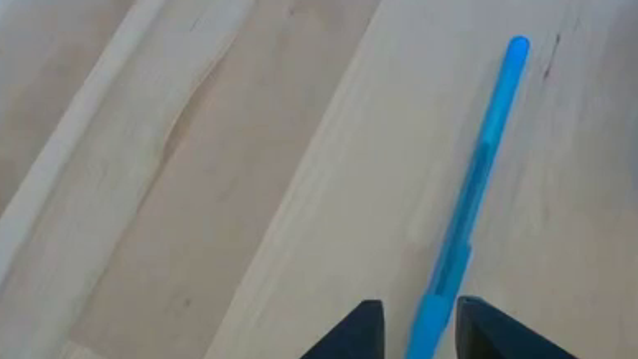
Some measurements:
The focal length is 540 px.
Looking at this photo, what's the depth of the surface at x=86, y=323, in centimetres? Tell me briefly.
=> 18.8 cm from the camera.
How far back from the lens is the surface at x=68, y=279, in centimetres? Tell me briefly.
=> Looks like 19.4 cm.
Need depth of the surface at x=436, y=231 from the camera. Give it in centimetres. Answer in a sentence.
=> That's 19.4 cm.
Please tell me the depth of the surface at x=287, y=257 as seen from the camera. Give it in centimetres. Answer in a sentence.
=> The surface at x=287, y=257 sits about 19.3 cm away.
